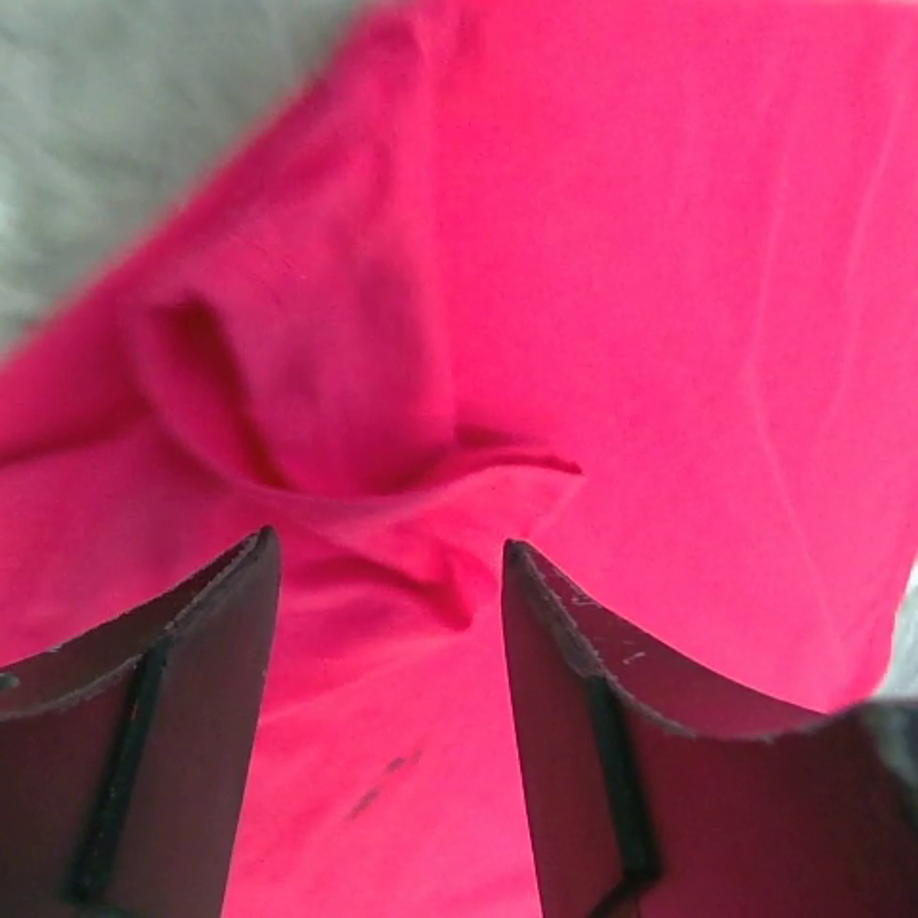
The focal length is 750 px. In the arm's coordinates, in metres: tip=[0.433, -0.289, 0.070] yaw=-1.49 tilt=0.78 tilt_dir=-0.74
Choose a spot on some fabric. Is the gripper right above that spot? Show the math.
Fabric: at (618, 285)
Where the gripper would land: (292, 482)
Error right in the image: about 0.114 m
Error up in the image: about 0.038 m
Image right, in the arm's axes = (cos(yaw), sin(yaw)) = (cos(-1.49), sin(-1.49)) = (0.081, -0.997)
Image up, in the arm's axes = (-sin(yaw), cos(yaw)) = (0.997, 0.081)
Move = error right * image right + error up * image up = 0.114 * (0.081, -0.997) + 0.038 * (0.997, 0.081) = (0.047, -0.111) m
Goal = tip + move = (0.433, -0.289) + (0.047, -0.111) = (0.480, -0.400) m
Length of the move = sqrt(0.047^2 + (-0.111)^2) = 0.121 m
Lined up (within 0.02 m)? 0.121 >= 0.02, so no
